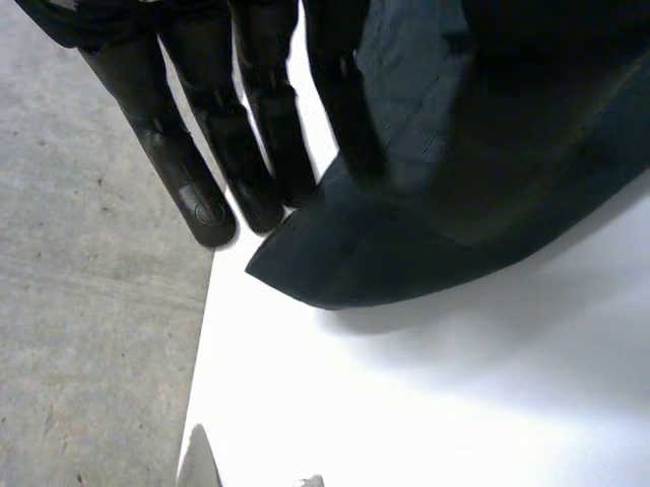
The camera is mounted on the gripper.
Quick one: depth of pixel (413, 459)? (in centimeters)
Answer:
The range from the camera to pixel (413, 459) is 17.1 cm.
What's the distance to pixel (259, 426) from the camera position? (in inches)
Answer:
The depth of pixel (259, 426) is 12.0 in.
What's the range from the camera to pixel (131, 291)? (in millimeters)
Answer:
The z-distance from the camera to pixel (131, 291) is 507 mm.
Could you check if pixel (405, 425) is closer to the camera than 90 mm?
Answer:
No
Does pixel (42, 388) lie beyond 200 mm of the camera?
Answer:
Yes
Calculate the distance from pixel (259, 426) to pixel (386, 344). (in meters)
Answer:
The straight-line distance between pixel (259, 426) and pixel (386, 344) is 0.152 m.
